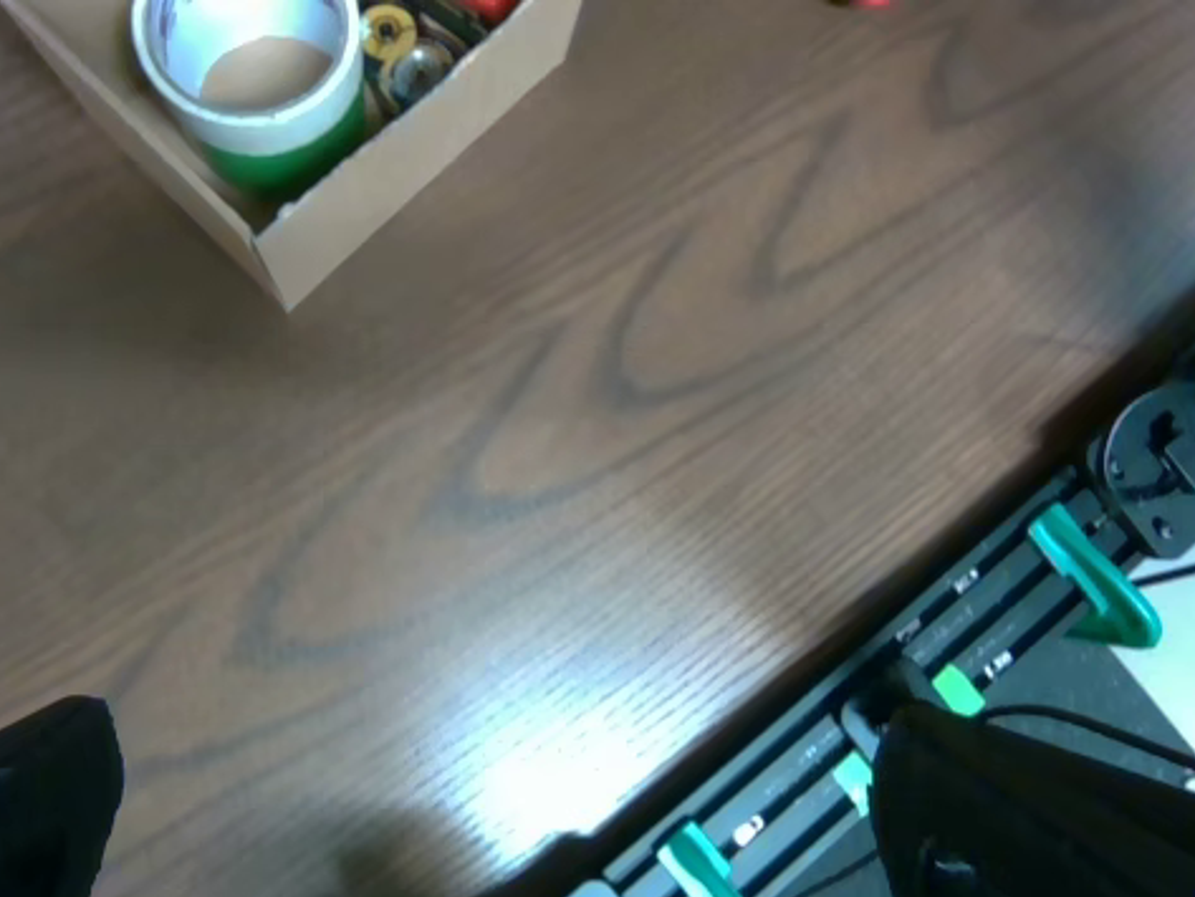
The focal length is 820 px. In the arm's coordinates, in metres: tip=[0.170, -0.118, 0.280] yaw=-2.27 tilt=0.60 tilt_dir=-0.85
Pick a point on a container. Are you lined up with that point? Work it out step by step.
Container: at (410, 152)
Going straight down, the gripper lands at: (425, 611)
Gap right in the image ≈ -0.010 m
Gap up in the image ≈ 0.193 m
Image right, in the arm's axes = (cos(yaw), sin(yaw)) = (cos(-2.27), sin(-2.27)) = (-0.644, -0.765)
Image up, in the arm's axes = (-sin(yaw), cos(yaw)) = (0.765, -0.644)
Move = gap right · image right + gap up · image up = -0.010 · (-0.644, -0.765) + 0.193 · (0.765, -0.644) = (0.154, -0.117) m
Target = tip + move = (0.170, -0.118) + (0.154, -0.117) = (0.324, -0.235) m
Distance to move = √(0.154² + (-0.117)²) = 0.193 m
Lined up (within 0.02 m)? 0.193 ≥ 0.02, so no
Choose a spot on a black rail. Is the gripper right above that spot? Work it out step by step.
Black rail: at (991, 645)
Going straight down, the gripper lands at: (425, 611)
Gap right in the image ≈ 0.265 m
Gap up in the image ≈ -0.015 m
Image right, in the arm's axes = (cos(yaw), sin(yaw)) = (cos(-2.27), sin(-2.27)) = (-0.644, -0.765)
Image up, in the arm's axes = (-sin(yaw), cos(yaw)) = (0.765, -0.644)
Move = gap right · image right + gap up · image up = 0.265 · (-0.644, -0.765) + (-0.015) · (0.765, -0.644) = (-0.182, -0.193) m
Target = tip + move = (0.170, -0.118) + (-0.182, -0.193) = (-0.012, -0.311) m
Distance to move = √((-0.182)² + (-0.193)²) = 0.265 m
Lined up (within 0.02 m)? 0.265 ≥ 0.02, so no
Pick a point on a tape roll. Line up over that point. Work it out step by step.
Tape roll: at (253, 66)
Going straight down, the gripper lands at: (425, 611)
Gap right in the image ≈ -0.089 m
Gap up in the image ≈ 0.262 m
Image right, in the arm's axes = (cos(yaw), sin(yaw)) = (cos(-2.27), sin(-2.27)) = (-0.644, -0.765)
Image up, in the arm's axes = (-sin(yaw), cos(yaw)) = (0.765, -0.644)
Move = gap right · image right + gap up · image up = -0.089 · (-0.644, -0.765) + 0.262 · (0.765, -0.644) = (0.258, -0.101) m
Target = tip + move = (0.170, -0.118) + (0.258, -0.101) = (0.428, -0.219) m
Distance to move = √(0.258² + (-0.101)²) = 0.277 m
Lined up before the move (within 0.02 m)? 0.277 ≥ 0.02, so no
